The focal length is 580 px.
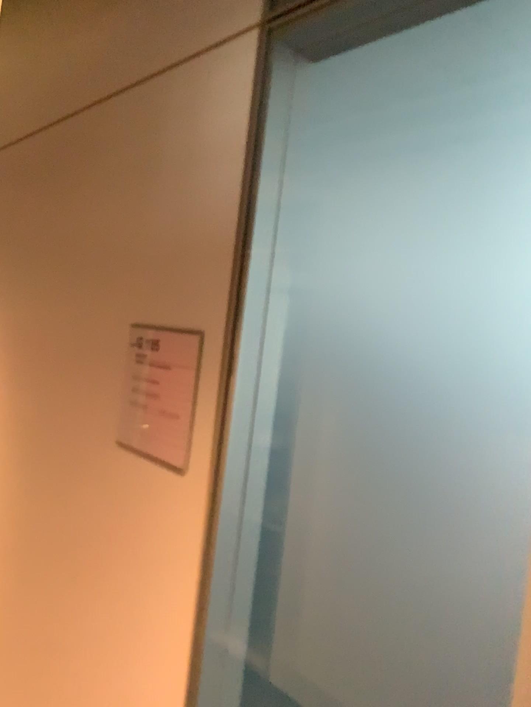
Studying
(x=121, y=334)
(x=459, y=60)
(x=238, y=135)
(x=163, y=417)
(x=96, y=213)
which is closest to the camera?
(x=459, y=60)

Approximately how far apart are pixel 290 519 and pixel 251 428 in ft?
0.48

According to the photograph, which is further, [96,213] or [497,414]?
[96,213]

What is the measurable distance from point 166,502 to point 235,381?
238 millimetres

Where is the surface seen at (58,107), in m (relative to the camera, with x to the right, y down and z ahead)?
(-0.48, -0.56, 1.36)

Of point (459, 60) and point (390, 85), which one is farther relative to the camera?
point (390, 85)

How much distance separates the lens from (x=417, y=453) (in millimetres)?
702

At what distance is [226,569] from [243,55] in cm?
74

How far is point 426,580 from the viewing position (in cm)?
68

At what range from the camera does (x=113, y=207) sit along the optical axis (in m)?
1.12

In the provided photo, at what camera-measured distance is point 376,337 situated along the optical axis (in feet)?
2.49

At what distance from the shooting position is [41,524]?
4.12 ft

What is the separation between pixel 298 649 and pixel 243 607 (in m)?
0.10

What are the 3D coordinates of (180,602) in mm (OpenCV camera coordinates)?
(-125, 377, 860)

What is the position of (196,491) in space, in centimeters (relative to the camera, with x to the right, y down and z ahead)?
(-10, 21, 85)

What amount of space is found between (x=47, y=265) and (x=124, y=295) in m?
0.39

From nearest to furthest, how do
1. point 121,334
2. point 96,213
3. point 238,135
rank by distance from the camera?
point 238,135
point 121,334
point 96,213

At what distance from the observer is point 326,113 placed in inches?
33.7

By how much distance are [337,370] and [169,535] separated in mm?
367

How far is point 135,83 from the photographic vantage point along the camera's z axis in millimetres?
1090

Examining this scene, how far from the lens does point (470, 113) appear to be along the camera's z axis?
0.68 metres

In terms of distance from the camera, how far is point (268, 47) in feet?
2.66

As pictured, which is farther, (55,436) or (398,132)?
(55,436)
